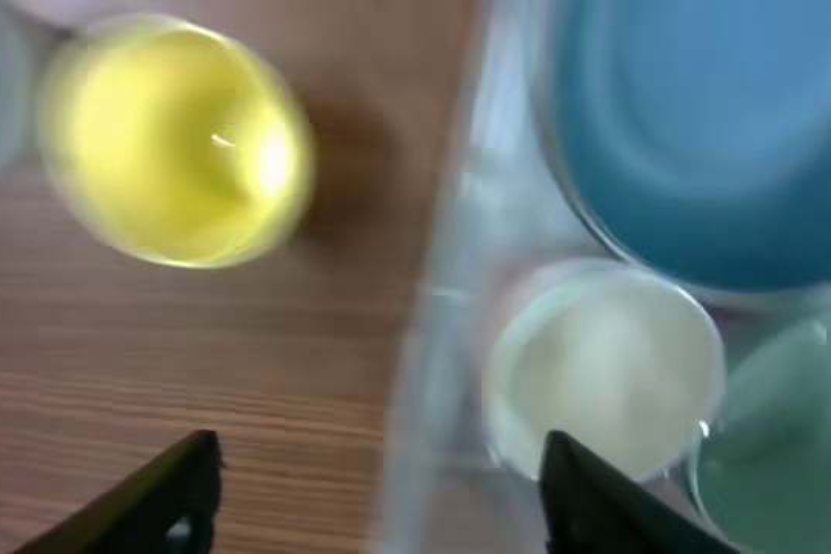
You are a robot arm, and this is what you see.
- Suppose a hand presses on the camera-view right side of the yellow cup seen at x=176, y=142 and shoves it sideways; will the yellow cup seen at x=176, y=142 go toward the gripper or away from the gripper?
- Away from the gripper
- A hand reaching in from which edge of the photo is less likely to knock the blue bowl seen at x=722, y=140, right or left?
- Left
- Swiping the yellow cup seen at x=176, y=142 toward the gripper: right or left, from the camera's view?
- Right
